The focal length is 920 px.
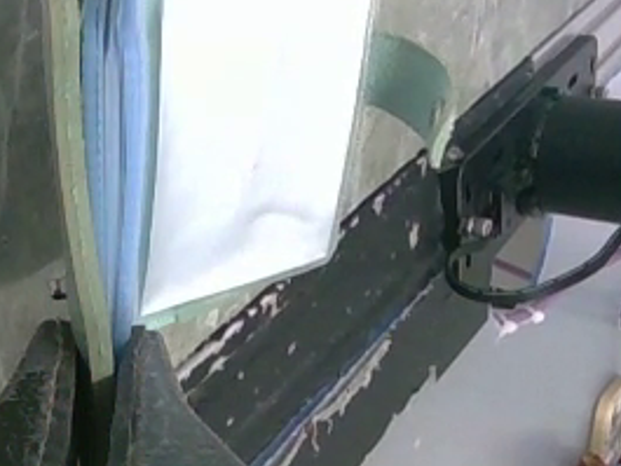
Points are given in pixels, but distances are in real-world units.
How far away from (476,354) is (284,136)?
0.327 m

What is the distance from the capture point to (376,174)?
38.2 centimetres

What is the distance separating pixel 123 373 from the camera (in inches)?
4.77

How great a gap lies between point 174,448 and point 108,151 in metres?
0.071

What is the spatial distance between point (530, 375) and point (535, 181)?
0.176 m

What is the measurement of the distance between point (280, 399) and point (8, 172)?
164 mm

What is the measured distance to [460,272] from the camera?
461mm

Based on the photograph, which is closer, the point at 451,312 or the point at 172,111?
the point at 172,111

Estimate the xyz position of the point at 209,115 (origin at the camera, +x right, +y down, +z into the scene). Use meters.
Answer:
(-0.022, -0.025, 0.194)

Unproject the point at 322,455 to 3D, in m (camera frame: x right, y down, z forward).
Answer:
(0.004, 0.090, 0.375)

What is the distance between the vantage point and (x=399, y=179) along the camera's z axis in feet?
1.314

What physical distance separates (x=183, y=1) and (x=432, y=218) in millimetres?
276

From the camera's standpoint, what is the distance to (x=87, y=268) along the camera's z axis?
13.7cm

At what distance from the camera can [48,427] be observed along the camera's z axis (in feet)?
0.322

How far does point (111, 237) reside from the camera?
146 mm

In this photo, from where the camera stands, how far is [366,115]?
0.367 meters

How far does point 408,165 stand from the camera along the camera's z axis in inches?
16.09

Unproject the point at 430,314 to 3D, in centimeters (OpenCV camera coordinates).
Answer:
(5.4, 3.9, 44.7)

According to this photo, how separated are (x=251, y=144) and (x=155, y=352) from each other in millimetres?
85
